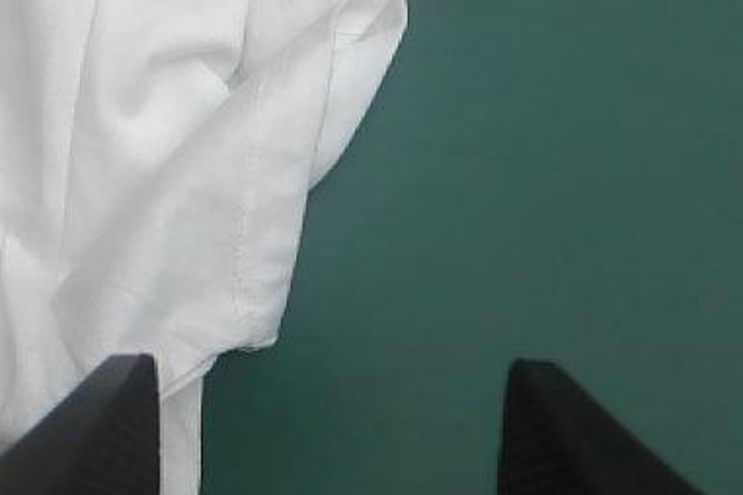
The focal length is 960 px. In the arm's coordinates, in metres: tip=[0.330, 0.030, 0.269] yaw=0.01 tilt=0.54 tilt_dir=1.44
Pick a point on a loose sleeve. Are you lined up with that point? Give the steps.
Loose sleeve: at (303, 45)
Where the gripper would land: (270, 374)
Gap right in the picture ≈ 0.006 m
Gap up in the picture ≈ 0.101 m
Picture right, in the arm's axes = (cos(yaw), sin(yaw)) = (cos(0.01), sin(0.01)) = (1.000, 0.010)
Picture up, in the arm's axes = (-sin(yaw), cos(yaw)) = (-0.010, 1.000)
Move = gap right × picture right + gap up × picture up = 0.006 × (1.000, 0.010) + 0.101 × (-0.010, 1.000) = (0.005, 0.101) m
Target = tip + move = (0.330, 0.030) + (0.005, 0.101) = (0.335, 0.131) m
Length of the move = √(0.005² + 0.101²) = 0.101 m
Lined up (within 0.02 m)? 0.101 ≥ 0.02, so no
